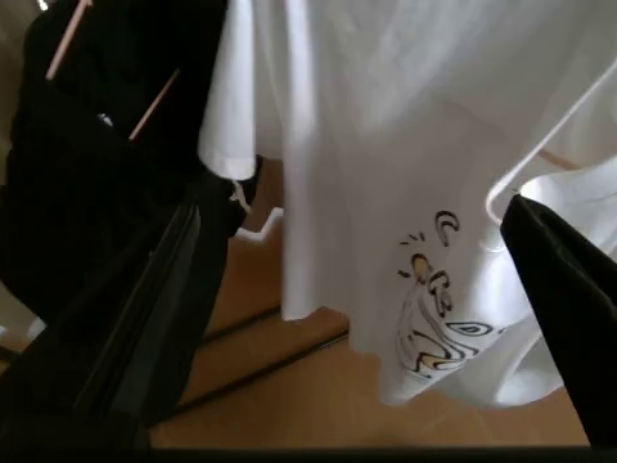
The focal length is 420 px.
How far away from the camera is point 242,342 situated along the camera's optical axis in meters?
1.300

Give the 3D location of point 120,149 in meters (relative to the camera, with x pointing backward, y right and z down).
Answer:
(-0.386, -0.173, -0.075)

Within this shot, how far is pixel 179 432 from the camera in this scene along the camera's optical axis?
3.876ft

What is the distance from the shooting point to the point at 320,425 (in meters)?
1.168

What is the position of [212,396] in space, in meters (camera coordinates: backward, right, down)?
(-1.223, -0.280, 0.487)

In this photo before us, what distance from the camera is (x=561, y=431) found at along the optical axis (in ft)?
3.349

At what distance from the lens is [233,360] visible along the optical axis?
1.273 metres

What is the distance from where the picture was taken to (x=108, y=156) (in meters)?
0.380

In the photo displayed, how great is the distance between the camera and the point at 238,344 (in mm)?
1298

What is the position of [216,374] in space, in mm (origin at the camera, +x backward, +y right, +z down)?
(-1254, -275, 432)

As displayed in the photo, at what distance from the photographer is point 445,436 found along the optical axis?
3.597 ft

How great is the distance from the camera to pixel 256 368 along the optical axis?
49.39 inches
